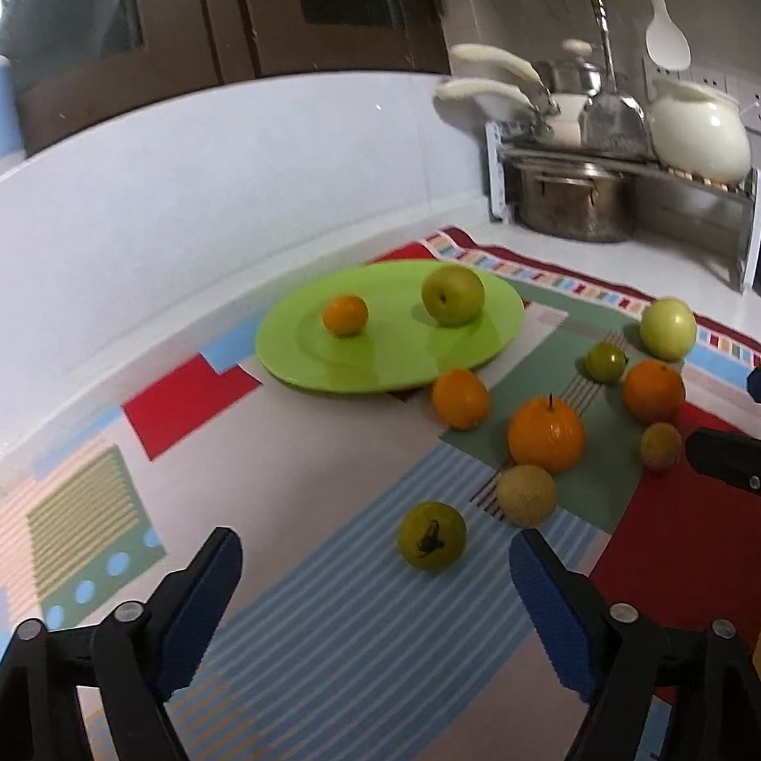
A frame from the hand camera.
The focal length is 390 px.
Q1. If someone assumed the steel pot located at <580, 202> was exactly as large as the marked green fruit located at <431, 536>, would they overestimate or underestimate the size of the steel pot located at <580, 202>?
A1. underestimate

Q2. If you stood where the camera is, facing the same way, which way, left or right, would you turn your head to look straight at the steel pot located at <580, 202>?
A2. right

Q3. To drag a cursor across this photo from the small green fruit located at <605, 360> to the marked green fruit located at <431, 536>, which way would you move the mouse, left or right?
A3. left

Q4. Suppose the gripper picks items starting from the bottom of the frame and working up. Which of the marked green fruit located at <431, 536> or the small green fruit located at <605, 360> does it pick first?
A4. the marked green fruit

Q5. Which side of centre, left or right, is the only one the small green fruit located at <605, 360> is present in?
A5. right

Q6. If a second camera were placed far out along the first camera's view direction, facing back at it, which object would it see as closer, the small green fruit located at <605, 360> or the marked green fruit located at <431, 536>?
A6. the small green fruit

